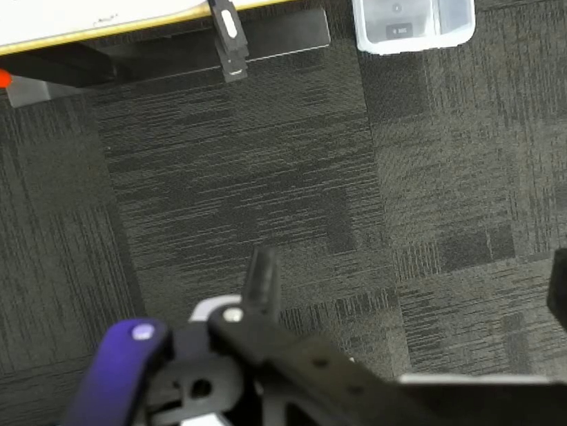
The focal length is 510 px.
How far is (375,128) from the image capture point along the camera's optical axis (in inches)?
48.55

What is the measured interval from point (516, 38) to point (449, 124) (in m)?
0.27

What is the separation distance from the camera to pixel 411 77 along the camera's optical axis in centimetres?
121.6

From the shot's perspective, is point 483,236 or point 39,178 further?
point 483,236

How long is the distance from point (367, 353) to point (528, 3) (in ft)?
3.17

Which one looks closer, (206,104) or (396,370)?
(206,104)

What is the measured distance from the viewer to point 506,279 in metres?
1.31

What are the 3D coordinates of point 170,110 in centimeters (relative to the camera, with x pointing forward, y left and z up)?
(119.1, 25.6, 23.6)

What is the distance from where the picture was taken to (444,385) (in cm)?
9.4

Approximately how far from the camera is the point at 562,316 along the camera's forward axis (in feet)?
0.48

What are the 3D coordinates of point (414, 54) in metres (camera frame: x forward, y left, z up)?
(1.206, -0.316, 0.383)

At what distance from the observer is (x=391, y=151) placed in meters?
1.25

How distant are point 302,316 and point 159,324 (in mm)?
1212

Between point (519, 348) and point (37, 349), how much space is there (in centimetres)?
123.2

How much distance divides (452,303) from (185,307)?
0.69m

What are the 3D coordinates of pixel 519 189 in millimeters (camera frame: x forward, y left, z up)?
(1284, -617, 61)

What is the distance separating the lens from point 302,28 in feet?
3.77

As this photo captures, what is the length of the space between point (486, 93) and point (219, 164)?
68.6cm

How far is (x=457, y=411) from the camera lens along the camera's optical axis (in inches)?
3.39

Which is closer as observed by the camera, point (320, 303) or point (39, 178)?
point (39, 178)

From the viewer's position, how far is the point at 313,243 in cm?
127.1
